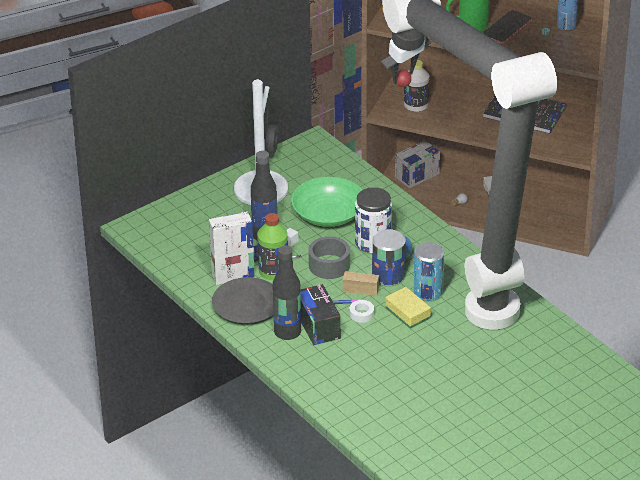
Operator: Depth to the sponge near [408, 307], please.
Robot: That's 4.95 m.
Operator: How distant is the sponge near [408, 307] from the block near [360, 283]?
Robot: Close to 0.13 m.
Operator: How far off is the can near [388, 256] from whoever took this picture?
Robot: Roughly 5.00 m.
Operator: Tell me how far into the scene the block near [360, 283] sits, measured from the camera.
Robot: It's 5.02 m away.
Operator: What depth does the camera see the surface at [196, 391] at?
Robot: I'd estimate 5.83 m.
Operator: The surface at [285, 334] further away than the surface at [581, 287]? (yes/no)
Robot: no
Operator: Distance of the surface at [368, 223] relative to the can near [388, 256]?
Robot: About 0.12 m, straight-line.
